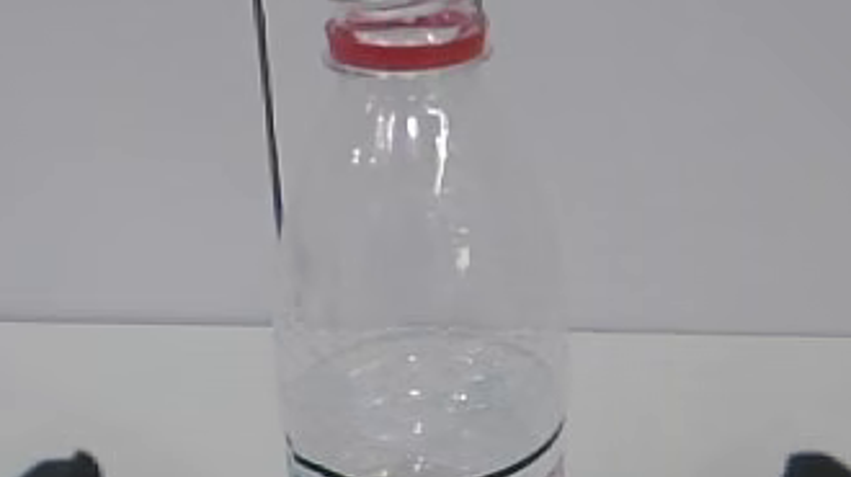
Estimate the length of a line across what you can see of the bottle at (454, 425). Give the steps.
True size ≈ 5.8 cm
Edge pixels: (286, 438), (564, 418)
Size in pixels = sqrt((564 - 286)^2 + (438 - 418)^2) = 279 px
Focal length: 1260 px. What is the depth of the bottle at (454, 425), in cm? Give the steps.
Depth = focal length * true size / size in pixels = 1260 * 5.8 / 279 = 26.2 cm
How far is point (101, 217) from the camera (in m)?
0.549
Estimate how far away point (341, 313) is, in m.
0.248
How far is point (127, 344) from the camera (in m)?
0.556
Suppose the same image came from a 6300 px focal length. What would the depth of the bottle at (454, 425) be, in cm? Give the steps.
Depth = focal length * true size / size in pixels = 6300 * 5.8 / 279 = 131.0 cm
